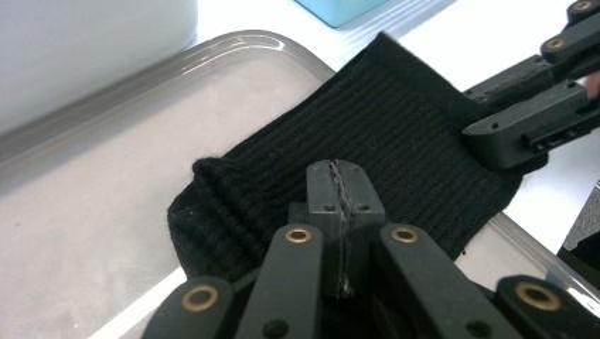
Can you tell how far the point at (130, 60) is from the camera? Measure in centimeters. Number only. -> 13.4
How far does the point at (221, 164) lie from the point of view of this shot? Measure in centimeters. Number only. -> 9.8
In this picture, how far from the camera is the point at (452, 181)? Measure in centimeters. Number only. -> 12.0
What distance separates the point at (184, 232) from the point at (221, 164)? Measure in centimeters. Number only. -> 2.3
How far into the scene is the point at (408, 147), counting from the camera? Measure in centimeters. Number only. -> 12.0
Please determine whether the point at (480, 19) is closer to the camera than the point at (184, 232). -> no
